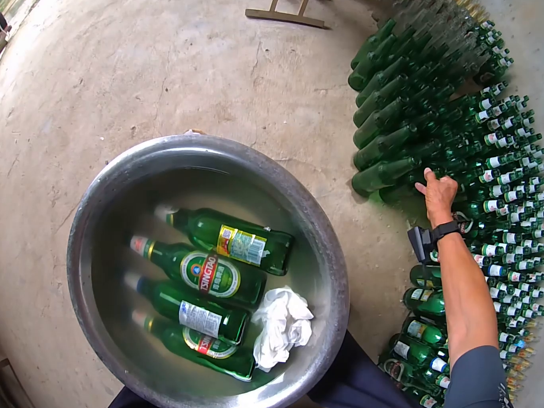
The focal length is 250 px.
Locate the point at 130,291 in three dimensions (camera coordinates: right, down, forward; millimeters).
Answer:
(-257, 151, 361)

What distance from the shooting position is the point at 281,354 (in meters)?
0.343

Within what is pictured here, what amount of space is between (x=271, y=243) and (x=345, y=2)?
3.624 feet

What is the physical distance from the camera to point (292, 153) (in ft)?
2.220

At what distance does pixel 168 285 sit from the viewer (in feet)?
1.201

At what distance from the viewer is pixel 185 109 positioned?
2.158 ft

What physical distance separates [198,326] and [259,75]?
69.0 centimetres

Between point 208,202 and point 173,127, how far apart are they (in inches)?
14.26

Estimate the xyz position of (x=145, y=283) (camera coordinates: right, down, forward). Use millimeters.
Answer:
(-221, 133, 365)

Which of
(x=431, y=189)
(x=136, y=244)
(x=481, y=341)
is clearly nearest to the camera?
(x=481, y=341)

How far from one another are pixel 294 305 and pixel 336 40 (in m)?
0.896

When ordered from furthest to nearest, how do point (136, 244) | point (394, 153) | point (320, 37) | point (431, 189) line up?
1. point (320, 37)
2. point (394, 153)
3. point (431, 189)
4. point (136, 244)

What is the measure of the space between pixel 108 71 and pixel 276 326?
0.936m

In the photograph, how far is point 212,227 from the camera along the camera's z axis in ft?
1.246

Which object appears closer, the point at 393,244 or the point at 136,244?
the point at 136,244

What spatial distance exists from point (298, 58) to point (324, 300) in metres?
0.741

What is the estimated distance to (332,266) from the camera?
32.6cm

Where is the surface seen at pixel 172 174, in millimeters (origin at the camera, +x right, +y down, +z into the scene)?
(-178, -50, 406)

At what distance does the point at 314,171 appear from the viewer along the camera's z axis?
67.7cm

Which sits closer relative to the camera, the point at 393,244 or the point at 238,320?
the point at 238,320

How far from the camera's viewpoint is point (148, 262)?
368mm

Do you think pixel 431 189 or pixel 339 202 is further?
pixel 339 202

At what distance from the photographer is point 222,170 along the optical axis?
1.206ft
